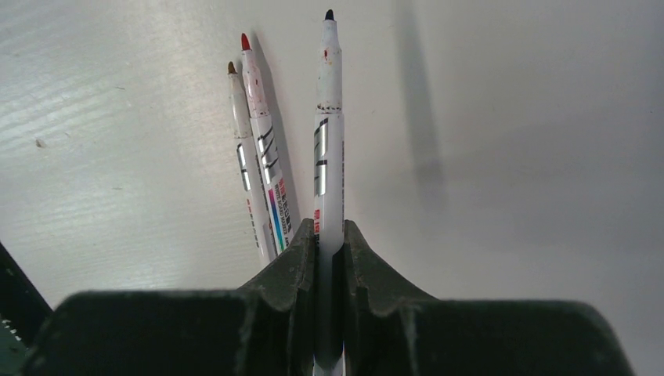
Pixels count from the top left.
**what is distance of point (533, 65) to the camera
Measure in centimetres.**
Maybe 14.3 cm.

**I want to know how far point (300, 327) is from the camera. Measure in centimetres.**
6.6 cm.

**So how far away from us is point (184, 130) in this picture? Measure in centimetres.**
It's about 17.1 cm away.

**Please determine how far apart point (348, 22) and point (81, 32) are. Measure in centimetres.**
It comes to 12.5 cm.

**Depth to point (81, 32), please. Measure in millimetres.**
I'd say 156 mm.

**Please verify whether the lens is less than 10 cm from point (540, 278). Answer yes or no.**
No.

